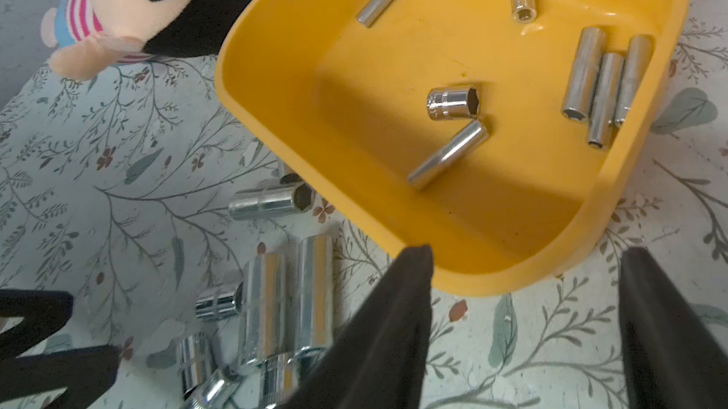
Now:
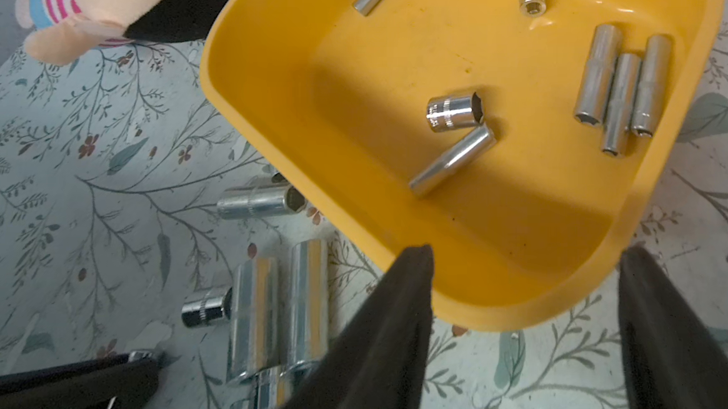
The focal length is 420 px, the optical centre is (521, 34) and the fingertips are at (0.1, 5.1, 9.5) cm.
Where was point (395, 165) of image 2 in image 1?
[395, 165]
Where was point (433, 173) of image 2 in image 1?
[430, 167]
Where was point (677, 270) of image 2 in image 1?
[659, 252]
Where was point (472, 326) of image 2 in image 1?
[465, 293]
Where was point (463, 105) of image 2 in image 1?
[459, 98]
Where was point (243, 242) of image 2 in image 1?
[253, 241]
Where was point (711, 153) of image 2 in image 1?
[690, 143]
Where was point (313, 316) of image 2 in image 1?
[318, 307]
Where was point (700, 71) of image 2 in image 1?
[669, 65]
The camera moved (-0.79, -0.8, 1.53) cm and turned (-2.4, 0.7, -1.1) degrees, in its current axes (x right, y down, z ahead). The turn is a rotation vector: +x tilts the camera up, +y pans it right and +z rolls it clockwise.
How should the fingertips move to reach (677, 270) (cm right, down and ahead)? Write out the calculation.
Same point in image 1: (659, 252)
Lens distortion: small
With the camera's turn undone = (659, 252) rotated by (2.4, -0.7, 1.1) degrees = (647, 232)
Disparity in y = 232 − 270 = -38 px
Pixels from centre = 232 − 34 = 198 px
Depth = (focal length × move down − pixels from centre × move ahead) / disparity = (420 × (-0.8) − 198 × 1.53) / (-38) = (-336 − 302.94) / (-38) = -638.94 / (-38) = 16.8 cm
Right of the camera ≈ 6.3 cm
Down from the camera ≈ 8.8 cm
From the fingertips = (right, down, depth) − fingertips = (6.3, 8.8, 16.8) − (0.1, 5.1, 9.5) = (6.2, 3.7, 7.3) cm
Is that point where the fingertips would close? no
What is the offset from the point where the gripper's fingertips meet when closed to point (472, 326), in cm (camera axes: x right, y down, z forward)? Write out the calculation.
Same point in image 1: (465, 293)
Lens distortion: small
With the camera's turn undone = (465, 293) rotated by (2.4, -0.7, 1.1) degrees = (457, 269)
Disparity in y = 269 − 326 = -57 px
Pixels from centre = 269 − 34 = 235 px
Depth = (focal length × move down − pixels from centre × move ahead) / disparity = (420 × (-0.8) − 235 × 1.53) / (-57) = (-336 − 359.55) / (-57) = -695.55 / (-57) = 12.2 cm
Right of the camera ≈ -1.4 cm
Down from the camera ≈ 7.9 cm
From the fingertips = (right, down, depth) − fingertips = (-1.4, 7.9, 12.2) − (0.1, 5.1, 9.5) = (-1.5, 2.8, 2.7) cm
Is that point where the fingertips would close? no
